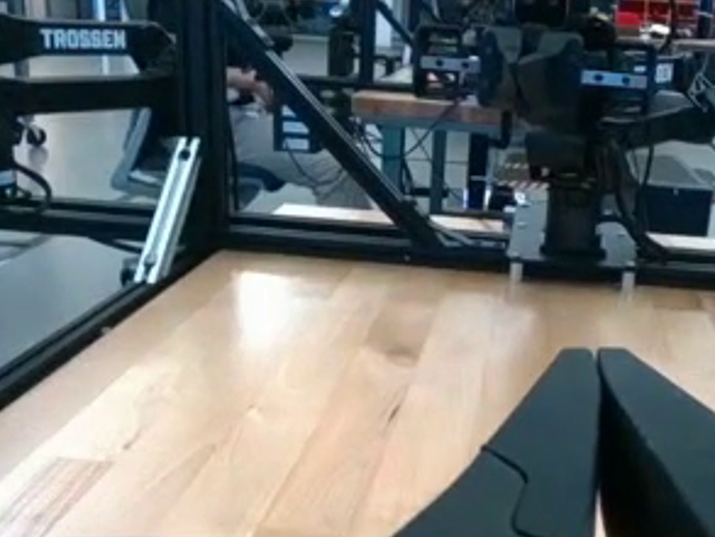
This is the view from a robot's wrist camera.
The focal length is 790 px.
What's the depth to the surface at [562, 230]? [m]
0.736
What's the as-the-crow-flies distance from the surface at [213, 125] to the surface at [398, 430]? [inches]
15.5
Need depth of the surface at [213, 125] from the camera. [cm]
76.1
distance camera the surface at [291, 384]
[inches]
20.9
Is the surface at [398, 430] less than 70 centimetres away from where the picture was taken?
yes
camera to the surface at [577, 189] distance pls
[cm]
71.5
